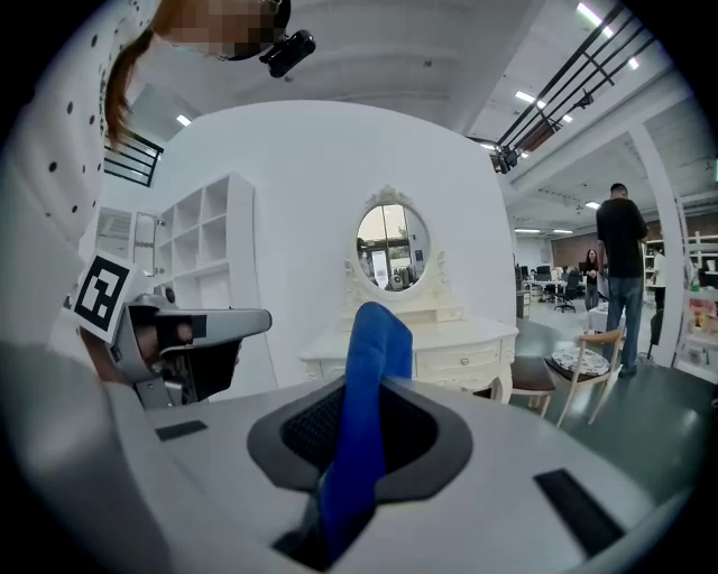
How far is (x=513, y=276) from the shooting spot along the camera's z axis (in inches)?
39.50

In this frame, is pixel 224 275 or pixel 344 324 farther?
pixel 224 275

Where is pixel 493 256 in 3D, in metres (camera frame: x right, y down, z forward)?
(0.902, -0.245, 0.993)

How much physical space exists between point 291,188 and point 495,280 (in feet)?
5.23

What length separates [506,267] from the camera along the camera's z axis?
1.00 metres

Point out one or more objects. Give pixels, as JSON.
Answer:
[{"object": "oval mirror", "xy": [392, 248]}]

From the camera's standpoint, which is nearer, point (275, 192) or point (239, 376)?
point (239, 376)

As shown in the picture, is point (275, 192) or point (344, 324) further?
point (275, 192)

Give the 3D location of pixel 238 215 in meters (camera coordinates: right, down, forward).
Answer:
(-0.865, -0.529, 0.970)

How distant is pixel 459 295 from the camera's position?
100.8cm

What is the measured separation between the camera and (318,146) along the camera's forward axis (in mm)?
1026

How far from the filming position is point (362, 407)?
0.291 feet

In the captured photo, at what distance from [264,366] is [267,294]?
532mm

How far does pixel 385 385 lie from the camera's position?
92mm

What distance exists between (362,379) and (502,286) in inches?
52.86

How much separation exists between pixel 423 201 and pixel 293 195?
0.90 metres

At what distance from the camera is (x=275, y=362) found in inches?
46.43

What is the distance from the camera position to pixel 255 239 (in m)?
1.13
